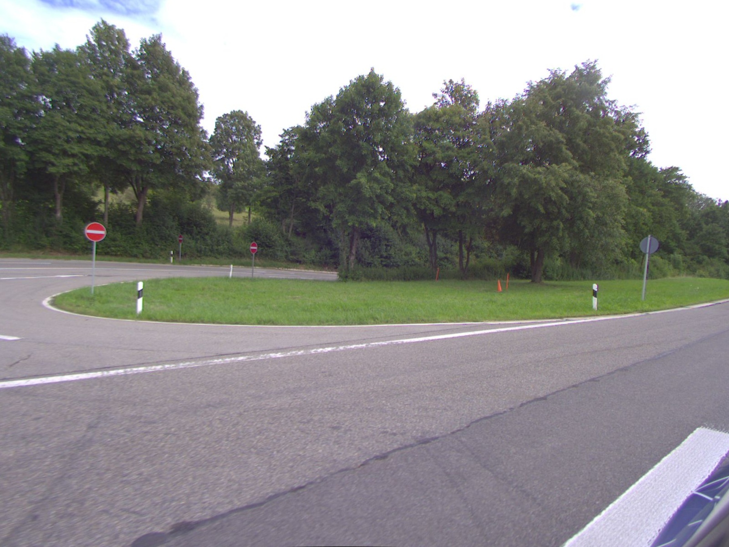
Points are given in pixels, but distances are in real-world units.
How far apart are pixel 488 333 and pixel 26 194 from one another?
3732 cm

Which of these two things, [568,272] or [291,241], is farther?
[291,241]

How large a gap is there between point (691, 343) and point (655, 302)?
11.1 m

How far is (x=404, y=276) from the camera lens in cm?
3575

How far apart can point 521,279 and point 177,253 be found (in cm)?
3063

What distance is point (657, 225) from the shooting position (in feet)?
161

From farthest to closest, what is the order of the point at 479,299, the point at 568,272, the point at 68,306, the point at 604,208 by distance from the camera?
the point at 568,272 → the point at 604,208 → the point at 479,299 → the point at 68,306

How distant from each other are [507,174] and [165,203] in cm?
3005

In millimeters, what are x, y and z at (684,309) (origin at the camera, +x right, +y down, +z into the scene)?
(12232, 1336, 17921)

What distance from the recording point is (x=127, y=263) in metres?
34.5

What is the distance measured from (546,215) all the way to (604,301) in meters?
10.5

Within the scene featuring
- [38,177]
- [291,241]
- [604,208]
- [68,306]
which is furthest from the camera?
[291,241]

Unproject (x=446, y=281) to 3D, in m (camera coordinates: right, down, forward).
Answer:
(5.90, 0.54, 33.05)

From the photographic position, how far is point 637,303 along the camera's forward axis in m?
18.5

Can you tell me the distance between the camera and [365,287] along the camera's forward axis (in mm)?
26146

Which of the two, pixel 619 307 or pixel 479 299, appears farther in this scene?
pixel 479 299

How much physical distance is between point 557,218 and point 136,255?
33.3 meters

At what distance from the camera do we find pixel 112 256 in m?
36.6

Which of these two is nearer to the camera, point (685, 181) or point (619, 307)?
point (619, 307)

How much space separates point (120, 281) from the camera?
913 inches

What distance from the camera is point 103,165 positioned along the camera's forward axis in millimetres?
35009

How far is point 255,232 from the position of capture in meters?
47.6

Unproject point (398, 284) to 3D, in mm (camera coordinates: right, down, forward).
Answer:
(2164, 657, 29396)
